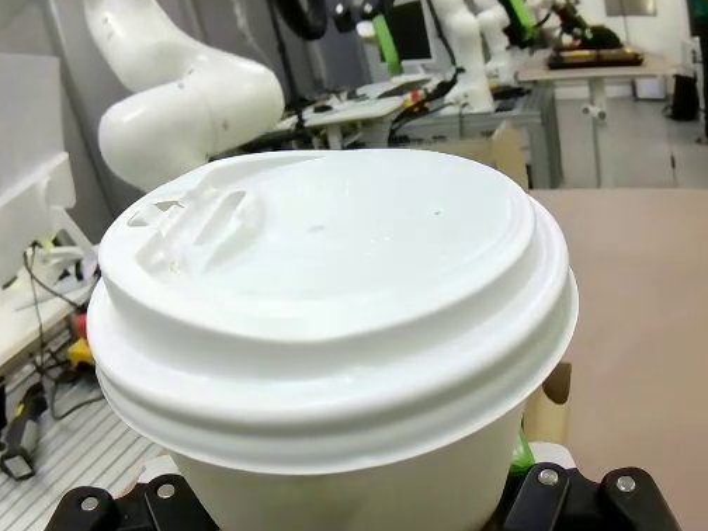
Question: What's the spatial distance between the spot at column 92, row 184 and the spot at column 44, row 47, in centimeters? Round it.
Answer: ~97 cm

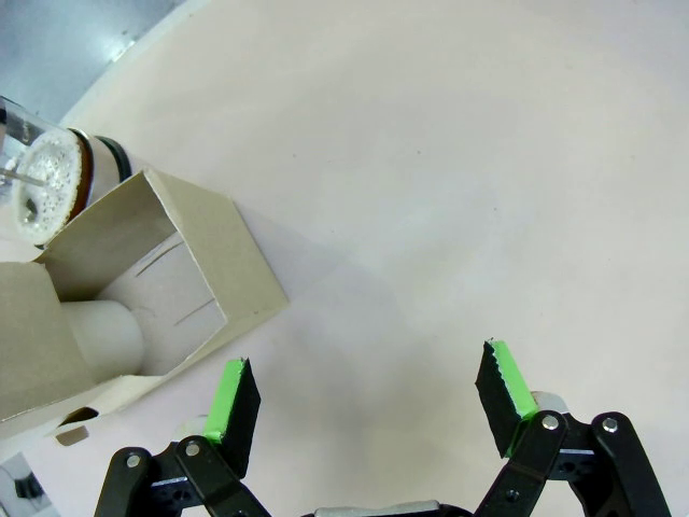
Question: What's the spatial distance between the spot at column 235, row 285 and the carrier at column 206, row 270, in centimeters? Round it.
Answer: ~2 cm

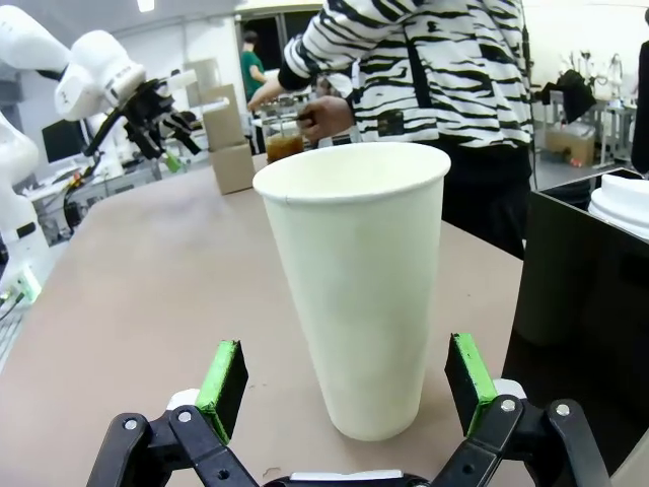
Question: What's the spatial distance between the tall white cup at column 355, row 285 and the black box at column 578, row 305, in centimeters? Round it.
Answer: ~11 cm

